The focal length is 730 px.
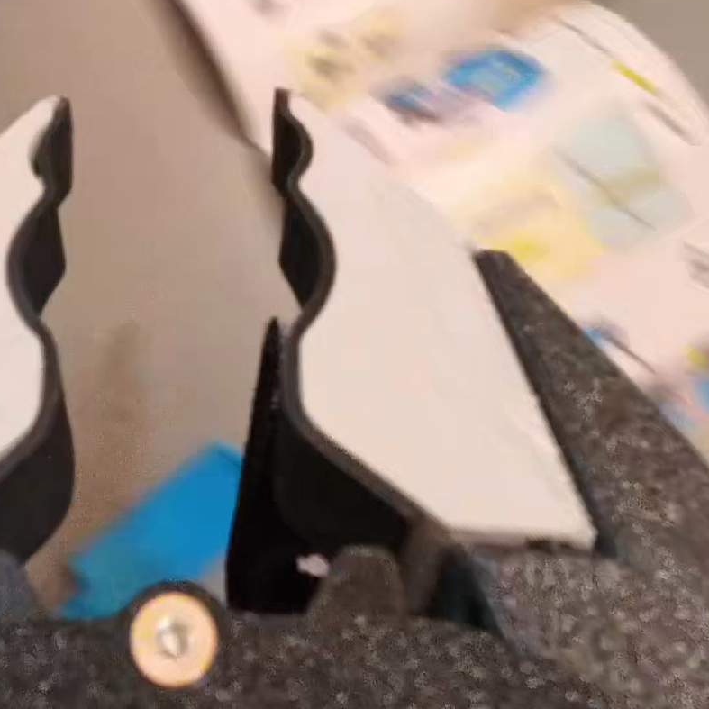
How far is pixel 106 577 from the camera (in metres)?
0.203

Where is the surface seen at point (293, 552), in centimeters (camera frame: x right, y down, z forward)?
(-2.0, 5.1, 22.0)

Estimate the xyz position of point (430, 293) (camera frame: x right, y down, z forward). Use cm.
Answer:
(0.8, -0.8, 9.2)

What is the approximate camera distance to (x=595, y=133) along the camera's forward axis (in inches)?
9.65

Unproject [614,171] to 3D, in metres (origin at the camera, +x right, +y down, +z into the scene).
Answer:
(0.079, -0.060, 0.246)

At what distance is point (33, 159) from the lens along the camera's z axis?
0.327 ft

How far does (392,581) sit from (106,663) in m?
0.023

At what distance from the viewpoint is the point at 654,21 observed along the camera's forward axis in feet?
0.906

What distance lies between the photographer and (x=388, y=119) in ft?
0.767

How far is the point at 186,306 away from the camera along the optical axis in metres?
0.222

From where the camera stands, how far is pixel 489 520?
73mm

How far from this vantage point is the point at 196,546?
210 millimetres

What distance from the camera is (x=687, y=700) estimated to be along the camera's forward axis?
0.217ft
